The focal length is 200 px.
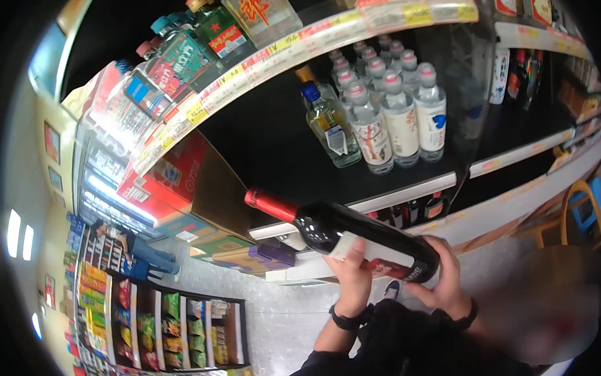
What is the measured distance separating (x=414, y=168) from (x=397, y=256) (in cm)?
28.3

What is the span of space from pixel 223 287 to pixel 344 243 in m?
2.253

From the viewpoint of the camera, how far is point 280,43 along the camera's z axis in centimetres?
15.3

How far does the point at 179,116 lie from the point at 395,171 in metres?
0.456

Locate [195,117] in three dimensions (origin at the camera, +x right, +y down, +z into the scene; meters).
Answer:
(-0.127, -0.084, 0.211)

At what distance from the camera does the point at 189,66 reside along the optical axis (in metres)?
0.242

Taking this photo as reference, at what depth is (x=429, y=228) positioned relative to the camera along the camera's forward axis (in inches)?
23.59

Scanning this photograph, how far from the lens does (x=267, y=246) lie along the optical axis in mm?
655

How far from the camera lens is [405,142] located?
1.147 ft

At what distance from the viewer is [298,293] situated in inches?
62.18

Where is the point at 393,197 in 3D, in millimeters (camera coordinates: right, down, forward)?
(196, 19, 395)

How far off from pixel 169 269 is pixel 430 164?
3.587 m

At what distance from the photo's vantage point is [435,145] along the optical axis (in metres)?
0.339

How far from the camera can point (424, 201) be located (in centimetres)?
50.7

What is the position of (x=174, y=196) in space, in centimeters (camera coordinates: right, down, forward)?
(-28.1, 1.7, 38.7)

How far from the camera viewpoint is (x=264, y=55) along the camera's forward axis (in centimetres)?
16.2

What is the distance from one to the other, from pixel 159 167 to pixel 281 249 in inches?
19.66

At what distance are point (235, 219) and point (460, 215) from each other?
74.1cm
